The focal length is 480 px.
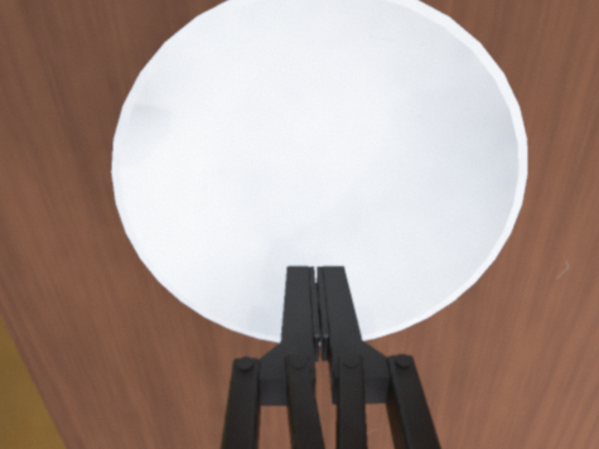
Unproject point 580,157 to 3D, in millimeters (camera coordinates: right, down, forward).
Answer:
(123, -30, 210)

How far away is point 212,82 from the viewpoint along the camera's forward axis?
0.181 meters

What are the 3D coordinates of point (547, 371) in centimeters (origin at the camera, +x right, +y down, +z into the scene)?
(14.7, 8.7, 28.7)

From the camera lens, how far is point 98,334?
272 millimetres

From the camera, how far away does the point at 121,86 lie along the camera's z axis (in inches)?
7.64

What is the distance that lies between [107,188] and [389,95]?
131mm

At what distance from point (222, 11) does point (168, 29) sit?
4.2 cm

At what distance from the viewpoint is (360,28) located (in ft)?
0.543

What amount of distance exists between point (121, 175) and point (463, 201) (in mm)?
138

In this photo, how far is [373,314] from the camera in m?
0.229

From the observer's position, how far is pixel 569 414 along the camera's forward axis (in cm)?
30.9

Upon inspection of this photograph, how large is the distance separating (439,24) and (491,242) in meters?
0.092

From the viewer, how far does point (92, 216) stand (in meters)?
0.228

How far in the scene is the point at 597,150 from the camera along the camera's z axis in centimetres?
20.8
